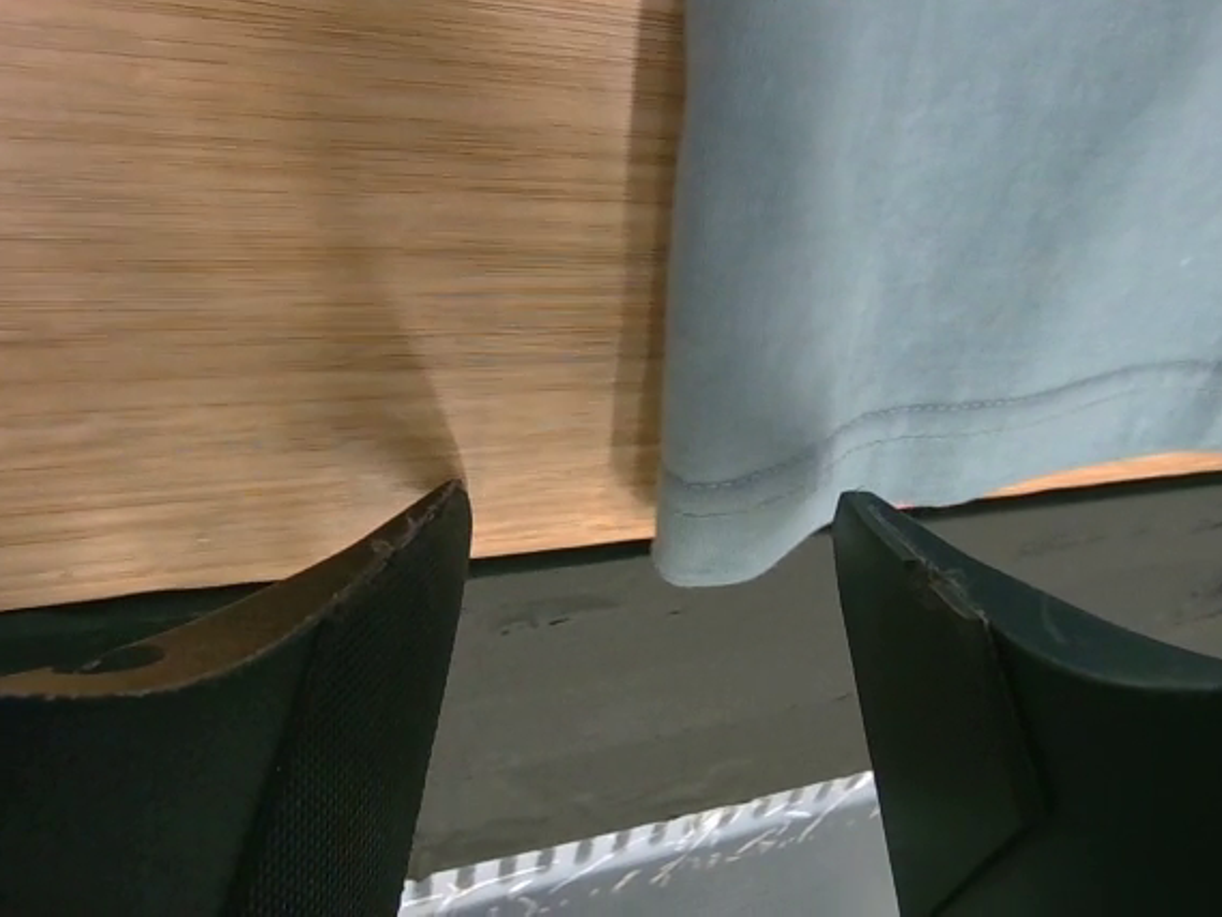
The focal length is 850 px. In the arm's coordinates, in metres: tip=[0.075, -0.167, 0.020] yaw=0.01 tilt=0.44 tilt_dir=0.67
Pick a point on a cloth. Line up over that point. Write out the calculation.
Cloth: pixel (1021, 198)
Going straight down, the gripper lands at: (657, 509)
Gap right in the picture ≈ 0.068 m
Gap up in the picture ≈ 0.047 m
Picture right, in the arm's axes = (cos(yaw), sin(yaw)) = (cos(0.01), sin(0.01)) = (1.000, 0.010)
Picture up, in the arm's axes = (-sin(yaw), cos(yaw)) = (-0.010, 1.000)
Move = gap right × picture right + gap up × picture up = 0.068 × (1.000, 0.010) + 0.047 × (-0.010, 1.000) = (0.068, 0.048) m
Target = tip + move = (0.075, -0.167) + (0.068, 0.048) = (0.143, -0.119) m
Length of the move = √(0.068² + 0.048²) = 0.083 m
Lined up to begin with (within 0.02 m)? 0.083 ≥ 0.02, so no
